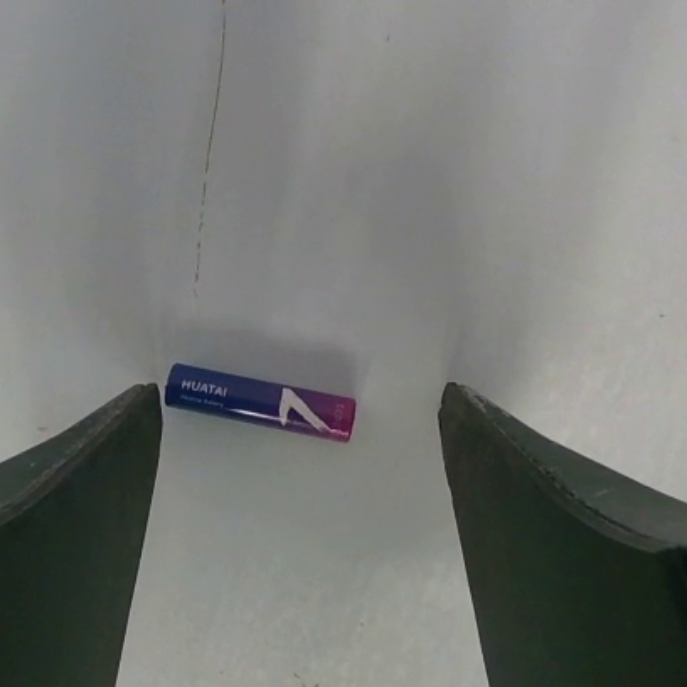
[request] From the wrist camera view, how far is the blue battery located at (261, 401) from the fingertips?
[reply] around 8 mm
